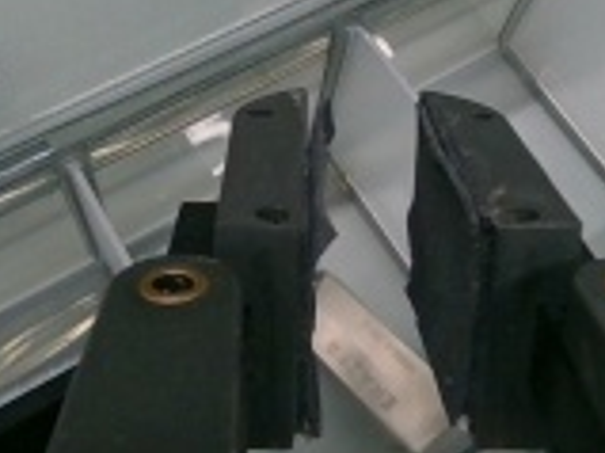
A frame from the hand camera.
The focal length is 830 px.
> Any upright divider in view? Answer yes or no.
Yes
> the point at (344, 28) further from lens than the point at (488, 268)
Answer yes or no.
Yes
